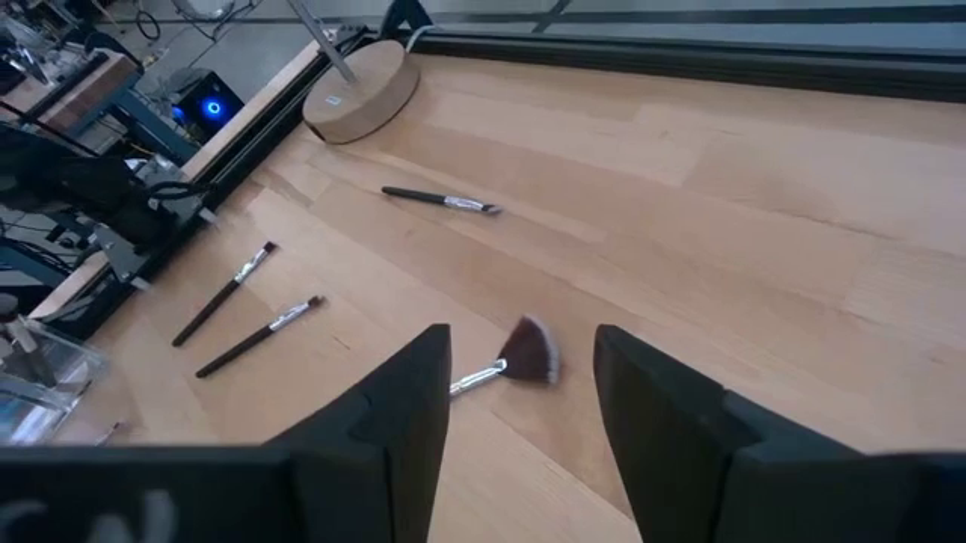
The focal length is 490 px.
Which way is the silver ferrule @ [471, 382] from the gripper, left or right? Left.
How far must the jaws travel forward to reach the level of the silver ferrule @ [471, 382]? 16.2 centimetres.
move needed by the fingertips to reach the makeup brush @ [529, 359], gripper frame Right 1.7 centimetres, down 9.6 centimetres and forward 15.7 centimetres.
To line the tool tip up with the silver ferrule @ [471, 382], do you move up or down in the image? Down.
